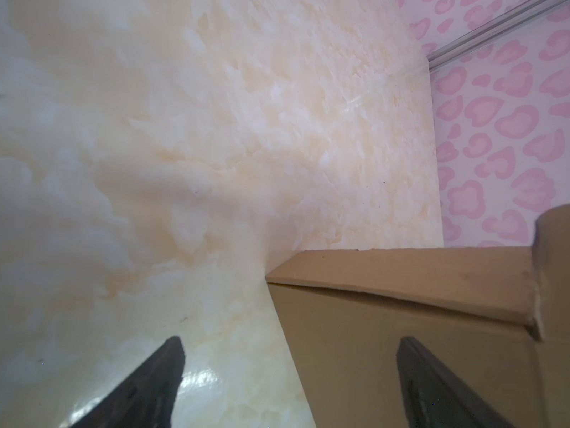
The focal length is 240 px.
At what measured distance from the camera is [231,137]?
18.6 cm

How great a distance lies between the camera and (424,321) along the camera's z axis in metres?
0.104

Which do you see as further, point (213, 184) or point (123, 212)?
point (213, 184)

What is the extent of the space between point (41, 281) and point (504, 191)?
2.459ft

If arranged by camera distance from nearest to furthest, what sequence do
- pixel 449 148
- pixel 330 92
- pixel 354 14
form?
1. pixel 330 92
2. pixel 354 14
3. pixel 449 148

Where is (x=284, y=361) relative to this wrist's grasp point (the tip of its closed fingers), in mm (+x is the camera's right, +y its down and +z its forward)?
(-3, 63, 101)

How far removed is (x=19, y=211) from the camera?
0.107 meters

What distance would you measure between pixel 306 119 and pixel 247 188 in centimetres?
11.0

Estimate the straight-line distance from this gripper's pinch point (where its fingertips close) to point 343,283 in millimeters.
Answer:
53

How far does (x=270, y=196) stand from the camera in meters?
0.206

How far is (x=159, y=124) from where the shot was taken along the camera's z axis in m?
0.151

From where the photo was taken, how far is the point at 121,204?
13.3cm

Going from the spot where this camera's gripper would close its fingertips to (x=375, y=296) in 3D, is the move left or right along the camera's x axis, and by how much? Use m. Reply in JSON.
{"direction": "right", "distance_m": 0.045}

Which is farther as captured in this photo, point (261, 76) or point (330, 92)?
point (330, 92)

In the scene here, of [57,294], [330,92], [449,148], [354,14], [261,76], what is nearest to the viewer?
[57,294]

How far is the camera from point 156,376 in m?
0.078

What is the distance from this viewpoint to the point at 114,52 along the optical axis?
139mm

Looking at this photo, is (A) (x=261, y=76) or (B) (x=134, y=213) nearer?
(B) (x=134, y=213)

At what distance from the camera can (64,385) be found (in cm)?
11.1

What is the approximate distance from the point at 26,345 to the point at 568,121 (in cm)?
82.3

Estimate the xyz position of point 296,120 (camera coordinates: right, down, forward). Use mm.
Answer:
(12, -88, 240)

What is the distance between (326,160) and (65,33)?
215 millimetres

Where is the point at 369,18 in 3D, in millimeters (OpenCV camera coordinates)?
(143, -310, 400)

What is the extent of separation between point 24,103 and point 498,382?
0.748 feet

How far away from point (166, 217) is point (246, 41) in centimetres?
15.8

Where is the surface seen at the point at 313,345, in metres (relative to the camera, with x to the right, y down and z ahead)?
(0.021, 0.089, 0.173)

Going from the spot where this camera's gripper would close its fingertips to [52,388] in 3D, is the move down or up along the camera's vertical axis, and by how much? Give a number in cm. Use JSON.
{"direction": "down", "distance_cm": 2.2}
